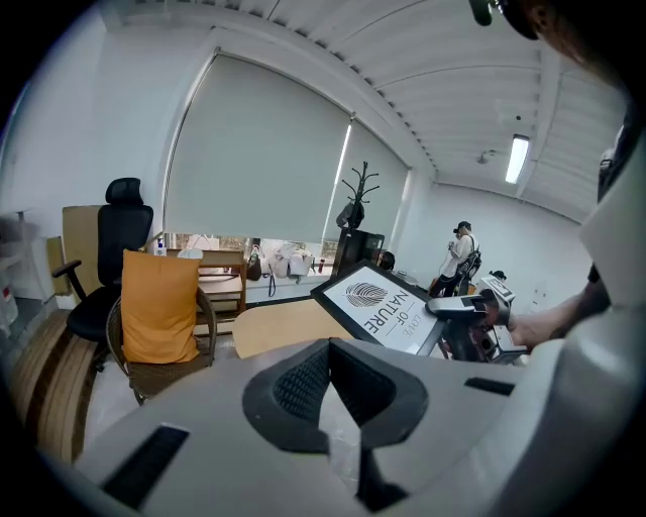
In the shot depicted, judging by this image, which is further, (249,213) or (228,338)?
(249,213)

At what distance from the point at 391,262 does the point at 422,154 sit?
2.464 meters

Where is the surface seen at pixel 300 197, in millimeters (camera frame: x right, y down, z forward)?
(-345, -796, 1860)

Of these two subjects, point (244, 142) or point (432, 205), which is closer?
point (244, 142)

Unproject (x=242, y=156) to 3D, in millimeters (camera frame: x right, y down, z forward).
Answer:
(-892, -1095, 1313)

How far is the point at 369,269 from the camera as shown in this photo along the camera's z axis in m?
0.319

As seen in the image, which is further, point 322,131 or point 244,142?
point 322,131

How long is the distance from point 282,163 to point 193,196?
103.1 cm

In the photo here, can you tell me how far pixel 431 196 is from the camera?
3.399 meters

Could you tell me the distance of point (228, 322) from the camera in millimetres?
1301

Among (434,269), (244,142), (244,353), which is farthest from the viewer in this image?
(434,269)

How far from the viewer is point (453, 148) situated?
2054 mm

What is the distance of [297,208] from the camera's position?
1.890 metres

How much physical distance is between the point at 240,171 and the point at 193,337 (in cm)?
156.2

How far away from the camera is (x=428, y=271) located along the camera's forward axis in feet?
11.091

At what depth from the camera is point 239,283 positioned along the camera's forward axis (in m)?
1.283

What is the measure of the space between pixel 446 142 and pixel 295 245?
3.324 metres

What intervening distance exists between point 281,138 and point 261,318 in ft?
6.138

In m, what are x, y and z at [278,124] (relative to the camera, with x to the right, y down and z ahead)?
(-0.564, -1.549, 1.373)

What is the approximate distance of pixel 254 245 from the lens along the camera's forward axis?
1679 mm

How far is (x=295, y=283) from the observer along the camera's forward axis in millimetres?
1940

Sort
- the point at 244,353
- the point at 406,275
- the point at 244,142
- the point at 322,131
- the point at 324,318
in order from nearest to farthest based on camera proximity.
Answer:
the point at 244,353, the point at 324,318, the point at 244,142, the point at 322,131, the point at 406,275

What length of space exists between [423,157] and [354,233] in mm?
2764
